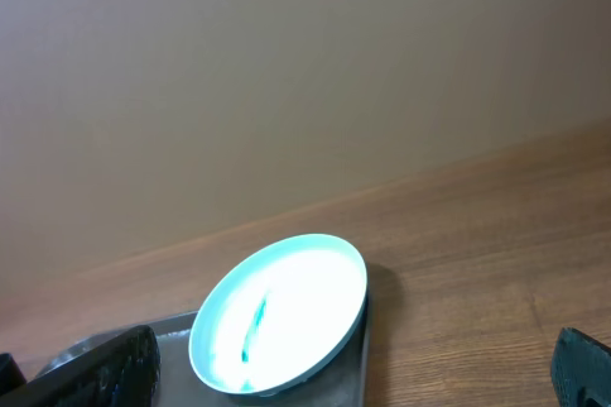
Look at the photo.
<question>Looking down the gripper's axis, how far ahead of the tips is the white plate at 277,319, in metres? A rough figure will do. Answer in a sentence.</question>
<answer>The fingertips would come level with the white plate at 277,319 after a forward move of 0.24 metres.</answer>
<question>From fingertips to the dark tray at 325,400, what's the distance, in metres? A rough figure will do. Answer in a sentence.</question>
<answer>Measured from the fingertips, the dark tray is 0.25 metres away.</answer>
<question>right of the claw: the white plate at 277,319? (Y/N)</question>
<answer>N</answer>
